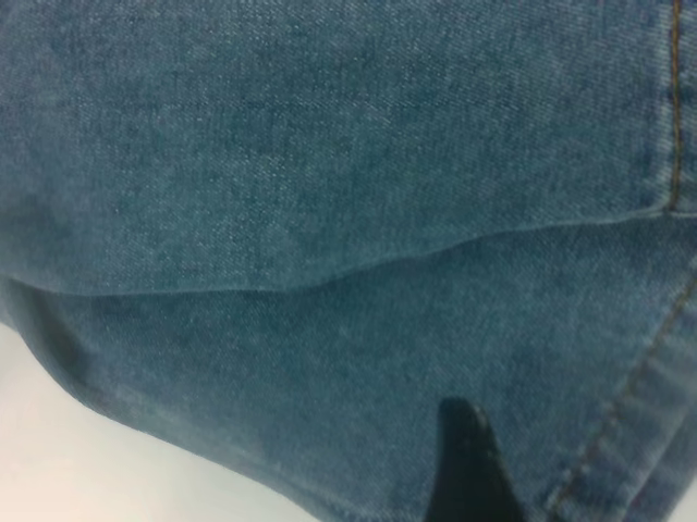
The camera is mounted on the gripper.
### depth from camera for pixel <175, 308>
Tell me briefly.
Estimated at 16.2 cm.

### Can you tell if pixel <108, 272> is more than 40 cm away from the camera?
No

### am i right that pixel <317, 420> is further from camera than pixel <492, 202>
Yes

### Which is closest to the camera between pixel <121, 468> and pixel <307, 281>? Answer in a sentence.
Pixel <307, 281> is closer to the camera.

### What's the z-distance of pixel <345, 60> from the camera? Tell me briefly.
Looks like 13.5 cm.

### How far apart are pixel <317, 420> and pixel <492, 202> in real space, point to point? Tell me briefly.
About 6.4 cm, straight-line.

